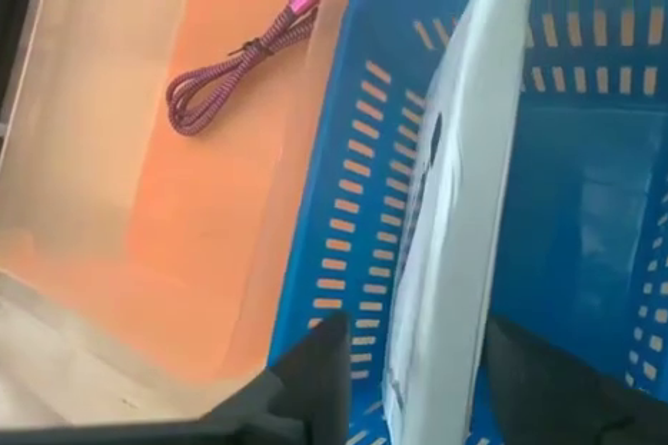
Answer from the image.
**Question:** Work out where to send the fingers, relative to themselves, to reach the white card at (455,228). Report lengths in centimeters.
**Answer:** 0 cm right, 3 cm up, 1 cm back

